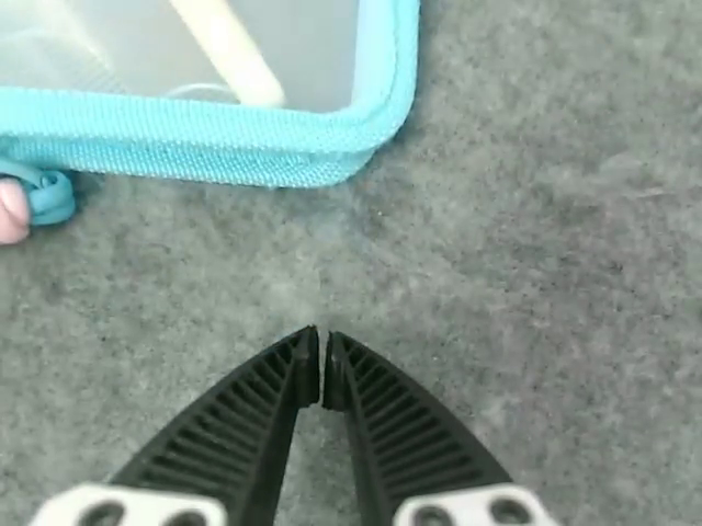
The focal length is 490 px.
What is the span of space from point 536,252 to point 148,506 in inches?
4.55

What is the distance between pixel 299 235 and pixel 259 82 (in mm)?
44

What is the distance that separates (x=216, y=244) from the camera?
0.450ft

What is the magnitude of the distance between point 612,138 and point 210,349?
132 millimetres

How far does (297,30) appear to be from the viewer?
0.475ft

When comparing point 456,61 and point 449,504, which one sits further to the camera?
point 456,61

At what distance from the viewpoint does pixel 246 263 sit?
0.14 metres

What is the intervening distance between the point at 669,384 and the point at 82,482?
0.535ft

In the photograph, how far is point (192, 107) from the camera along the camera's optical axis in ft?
0.38

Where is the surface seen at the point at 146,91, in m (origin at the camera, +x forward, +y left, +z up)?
(0.139, 0.060, 0.048)

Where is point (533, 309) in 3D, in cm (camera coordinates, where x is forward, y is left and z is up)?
(14.2, -4.9, -1.3)

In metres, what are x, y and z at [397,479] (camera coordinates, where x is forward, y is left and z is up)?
(0.082, -0.006, -0.036)

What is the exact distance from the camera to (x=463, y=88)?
0.15 metres

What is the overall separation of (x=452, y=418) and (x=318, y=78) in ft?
0.33

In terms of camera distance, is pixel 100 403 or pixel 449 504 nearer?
pixel 449 504

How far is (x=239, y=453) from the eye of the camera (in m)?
0.09

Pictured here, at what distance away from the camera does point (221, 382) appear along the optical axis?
104 millimetres

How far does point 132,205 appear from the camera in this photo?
0.448 ft

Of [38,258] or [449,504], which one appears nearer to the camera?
[449,504]

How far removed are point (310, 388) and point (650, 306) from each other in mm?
101

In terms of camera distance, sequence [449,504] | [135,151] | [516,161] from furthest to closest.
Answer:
1. [516,161]
2. [135,151]
3. [449,504]

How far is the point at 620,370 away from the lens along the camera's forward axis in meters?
0.14

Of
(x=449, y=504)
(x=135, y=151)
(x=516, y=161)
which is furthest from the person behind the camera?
(x=516, y=161)
